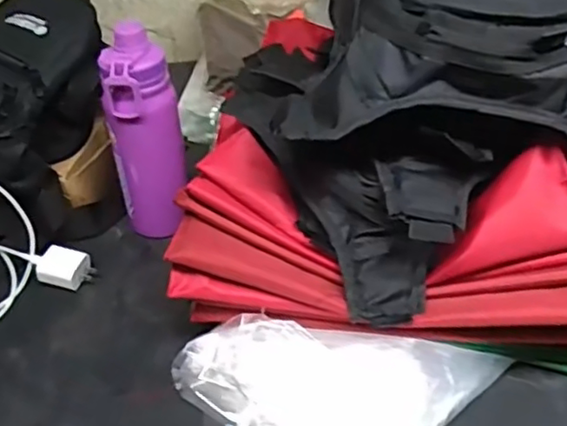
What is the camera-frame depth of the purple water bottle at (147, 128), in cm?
70.2
